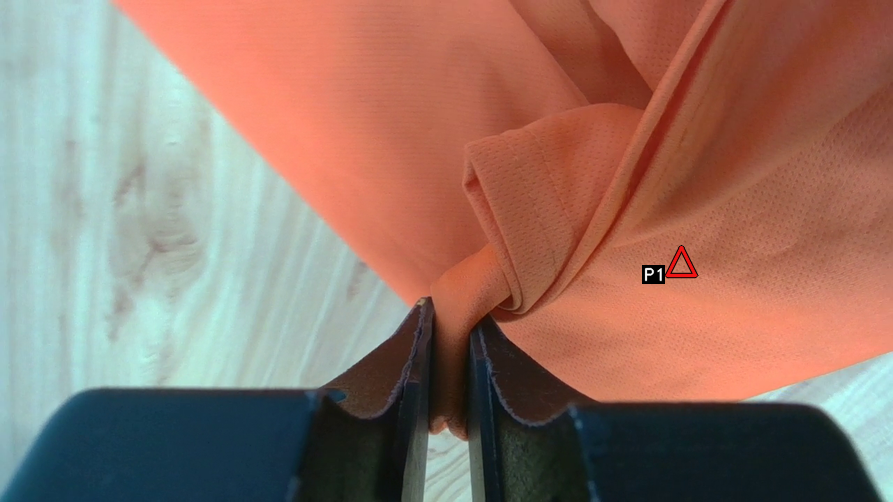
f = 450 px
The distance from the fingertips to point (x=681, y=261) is 0.072 meters.
